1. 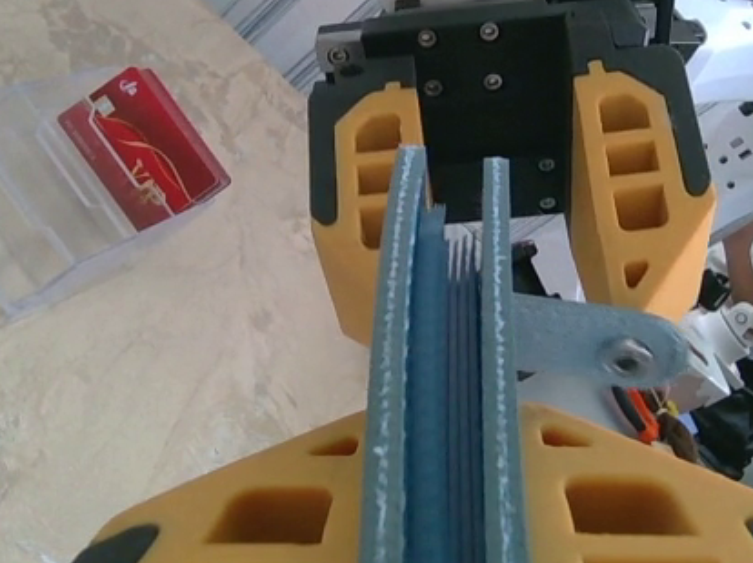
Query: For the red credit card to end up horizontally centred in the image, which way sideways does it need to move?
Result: right
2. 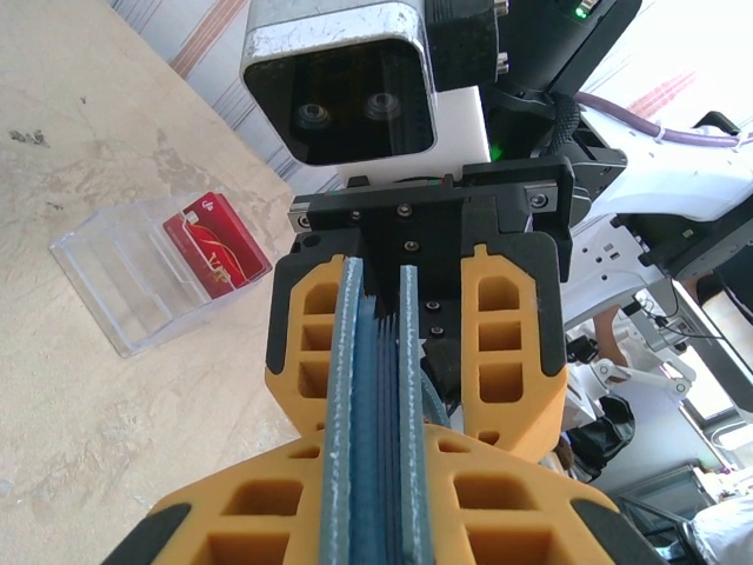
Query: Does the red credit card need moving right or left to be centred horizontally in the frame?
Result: right
